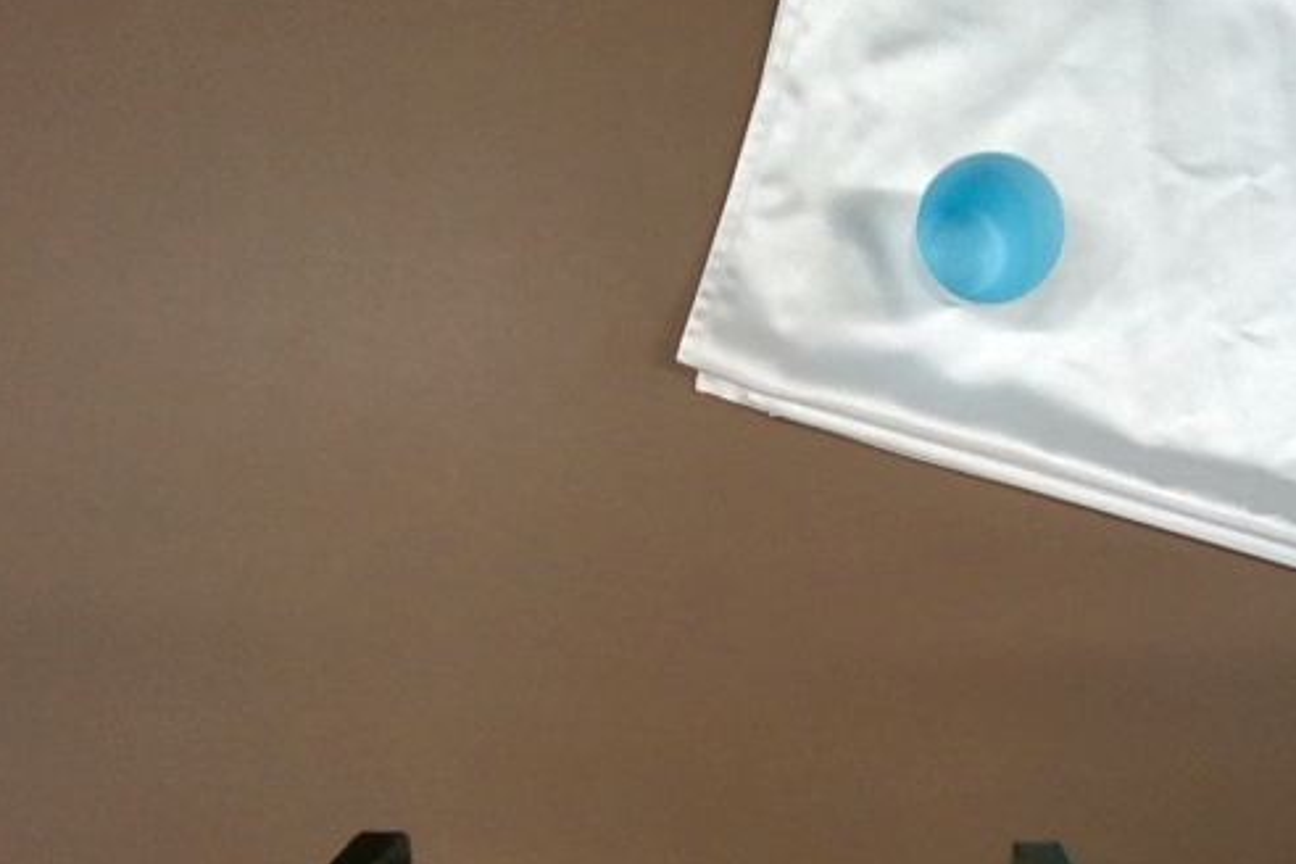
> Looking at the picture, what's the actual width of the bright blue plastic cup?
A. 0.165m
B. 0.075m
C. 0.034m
B
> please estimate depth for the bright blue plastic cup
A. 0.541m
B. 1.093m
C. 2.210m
A
